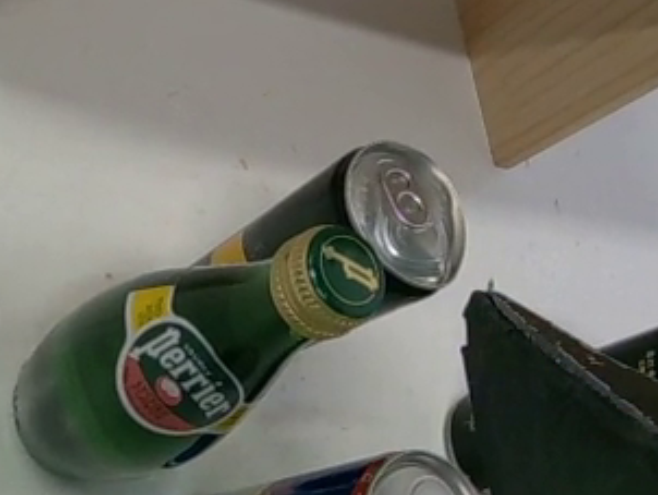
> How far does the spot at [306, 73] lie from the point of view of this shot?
roughly 50.6cm
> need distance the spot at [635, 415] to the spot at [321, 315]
roughly 12.8cm
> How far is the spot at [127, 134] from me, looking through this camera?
roughly 41.6cm
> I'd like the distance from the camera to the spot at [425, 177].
roughly 31.1cm
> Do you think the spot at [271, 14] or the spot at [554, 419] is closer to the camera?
the spot at [554, 419]
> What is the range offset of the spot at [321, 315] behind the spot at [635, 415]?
roughly 12.3cm
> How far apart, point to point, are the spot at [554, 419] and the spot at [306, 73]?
roughly 41.9cm
